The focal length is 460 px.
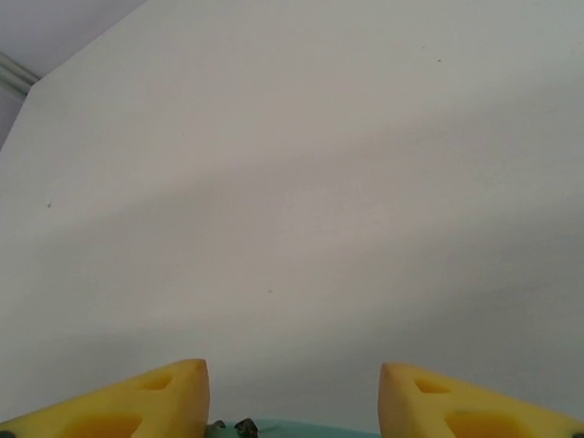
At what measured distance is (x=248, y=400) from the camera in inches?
8.28

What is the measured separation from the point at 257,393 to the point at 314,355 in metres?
0.033

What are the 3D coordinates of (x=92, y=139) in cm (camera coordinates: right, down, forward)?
(-19.9, -7.9, 45.8)

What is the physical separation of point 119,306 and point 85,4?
499 millimetres

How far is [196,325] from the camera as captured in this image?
25.2 cm

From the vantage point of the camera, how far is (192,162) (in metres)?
0.326

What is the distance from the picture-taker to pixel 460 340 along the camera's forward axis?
0.542 feet

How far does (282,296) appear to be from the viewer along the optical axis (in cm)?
22.4

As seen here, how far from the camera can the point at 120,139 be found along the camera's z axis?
1.372 ft

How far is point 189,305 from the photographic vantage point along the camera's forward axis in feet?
0.862

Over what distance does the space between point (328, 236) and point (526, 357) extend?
10.0 centimetres

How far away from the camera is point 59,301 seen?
358 millimetres

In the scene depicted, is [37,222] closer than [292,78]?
No

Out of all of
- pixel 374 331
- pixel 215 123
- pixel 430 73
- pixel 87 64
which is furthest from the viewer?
pixel 87 64

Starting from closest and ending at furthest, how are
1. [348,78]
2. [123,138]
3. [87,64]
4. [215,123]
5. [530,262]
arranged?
[530,262] → [348,78] → [215,123] → [123,138] → [87,64]

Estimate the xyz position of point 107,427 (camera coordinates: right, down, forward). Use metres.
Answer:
(-0.028, 0.032, 0.072)

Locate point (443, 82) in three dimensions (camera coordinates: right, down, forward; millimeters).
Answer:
(73, -66, 219)

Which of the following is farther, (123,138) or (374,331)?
(123,138)

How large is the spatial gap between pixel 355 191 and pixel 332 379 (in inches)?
3.43

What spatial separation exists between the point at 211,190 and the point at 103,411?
0.232 meters

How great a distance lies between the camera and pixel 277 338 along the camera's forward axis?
8.48 inches

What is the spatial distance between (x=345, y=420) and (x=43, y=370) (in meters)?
0.252

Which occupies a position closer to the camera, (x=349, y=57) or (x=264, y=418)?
(x=264, y=418)
